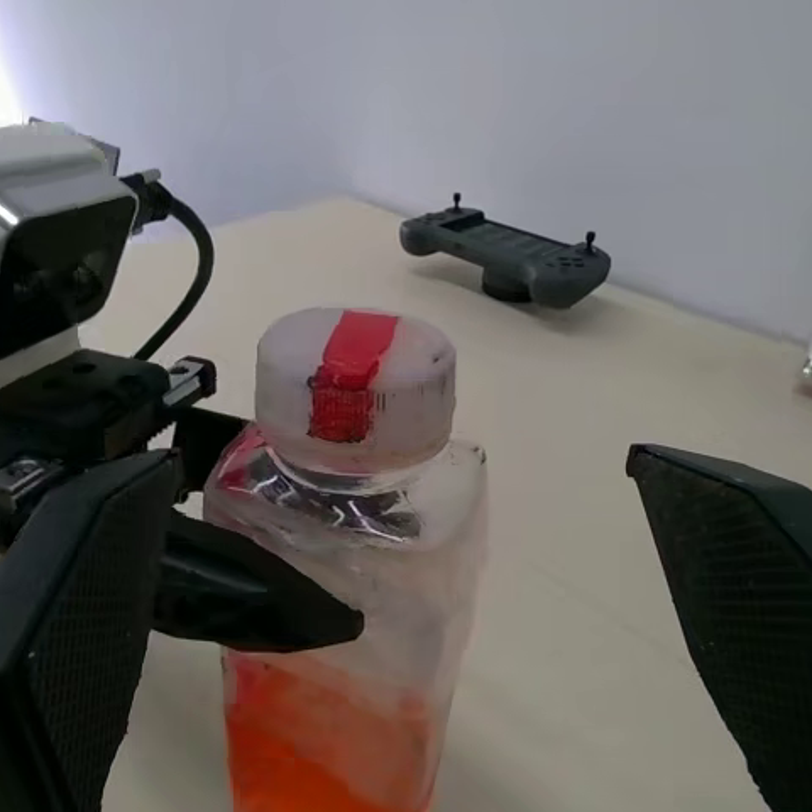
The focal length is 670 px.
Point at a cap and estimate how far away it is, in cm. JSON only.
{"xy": [354, 389], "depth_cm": 11.0}
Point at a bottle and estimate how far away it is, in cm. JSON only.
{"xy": [345, 477], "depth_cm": 12.2}
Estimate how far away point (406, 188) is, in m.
0.82
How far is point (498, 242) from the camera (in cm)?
61.9
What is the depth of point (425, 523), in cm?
12.2
